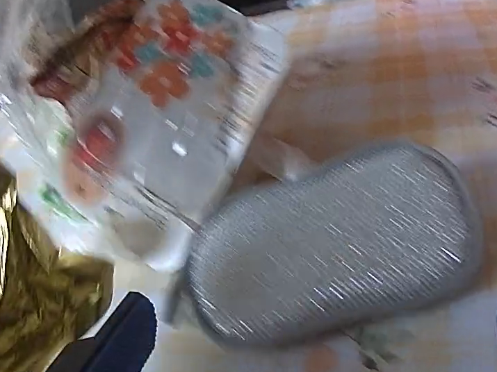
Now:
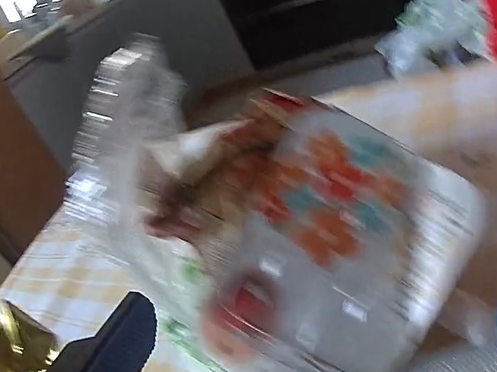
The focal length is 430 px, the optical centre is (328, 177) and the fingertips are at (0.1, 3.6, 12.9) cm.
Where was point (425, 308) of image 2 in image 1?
[240, 142]
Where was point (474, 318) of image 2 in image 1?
[292, 164]
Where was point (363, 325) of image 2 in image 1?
[188, 159]
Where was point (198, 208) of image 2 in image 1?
[71, 66]
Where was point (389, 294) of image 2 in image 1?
[211, 131]
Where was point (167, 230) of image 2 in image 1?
[46, 87]
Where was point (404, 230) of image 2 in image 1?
[227, 75]
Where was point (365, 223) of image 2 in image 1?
[196, 70]
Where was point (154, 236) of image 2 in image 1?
[36, 94]
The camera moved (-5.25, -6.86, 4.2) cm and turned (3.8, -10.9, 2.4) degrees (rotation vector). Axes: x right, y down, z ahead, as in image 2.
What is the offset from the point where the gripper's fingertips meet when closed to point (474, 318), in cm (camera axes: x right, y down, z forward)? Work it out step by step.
Same point in image 1: (292, 164)
Lens distortion: too large to triangulate
Depth by eye ≈ 21.4 cm
Right of the camera ≈ 7.9 cm
Down from the camera ≈ 7.6 cm
Offset = (right, down, depth) - fingertips = (7.9, 7.6, 21.4) - (0.1, 3.6, 12.9) = (7.8, 4.0, 8.5) cm
Is that point where the fingertips would close? no
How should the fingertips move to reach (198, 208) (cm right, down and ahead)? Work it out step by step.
Same point in image 1: (71, 66)
Lens distortion: too large to triangulate
Depth by eye ≈ 23.4 cm
Right of the camera ≈ -7.4 cm
Down from the camera ≈ 1.7 cm
Offset = (right, down, depth) - fingertips = (-7.4, 1.7, 23.4) - (0.1, 3.6, 12.9) = (-7.5, -1.9, 10.5) cm
Is that point where the fingertips would close? no
